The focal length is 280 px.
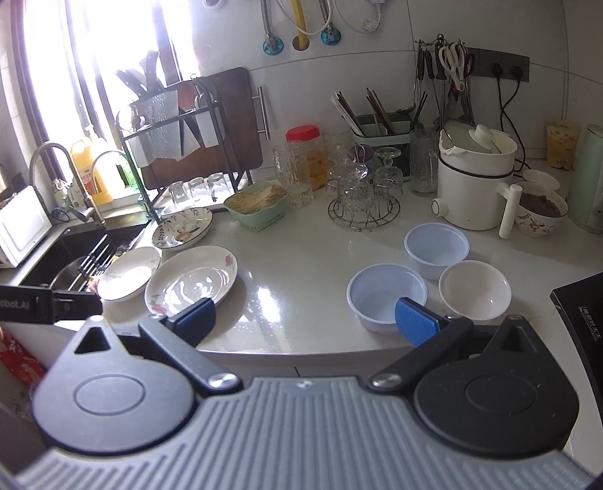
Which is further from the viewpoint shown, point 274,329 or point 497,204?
point 497,204

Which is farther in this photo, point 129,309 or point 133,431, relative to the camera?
point 129,309

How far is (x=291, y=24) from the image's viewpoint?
1.937 feet

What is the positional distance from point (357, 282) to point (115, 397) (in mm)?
399

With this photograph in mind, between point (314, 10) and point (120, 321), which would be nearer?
point (120, 321)

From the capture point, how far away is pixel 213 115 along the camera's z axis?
0.61 metres

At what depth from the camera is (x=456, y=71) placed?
53.0 cm

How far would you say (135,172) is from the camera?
0.68 metres

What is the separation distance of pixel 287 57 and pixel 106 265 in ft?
2.99

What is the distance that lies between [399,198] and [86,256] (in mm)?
1279

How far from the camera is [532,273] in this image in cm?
38.4

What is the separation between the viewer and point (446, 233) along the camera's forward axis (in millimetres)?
477

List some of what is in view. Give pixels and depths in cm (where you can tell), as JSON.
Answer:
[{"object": "black cooktop", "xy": [580, 320]}, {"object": "white bowl", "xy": [475, 289], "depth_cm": 38.2}]

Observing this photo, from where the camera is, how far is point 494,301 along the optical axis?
13.86 inches

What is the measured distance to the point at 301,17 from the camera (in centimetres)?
54.0

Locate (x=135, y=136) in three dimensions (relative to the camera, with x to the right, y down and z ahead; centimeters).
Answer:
(-46.0, -25.5, 62.1)

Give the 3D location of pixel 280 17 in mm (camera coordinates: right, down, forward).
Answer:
(-64, -569, 578)

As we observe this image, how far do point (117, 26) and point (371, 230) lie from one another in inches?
43.43
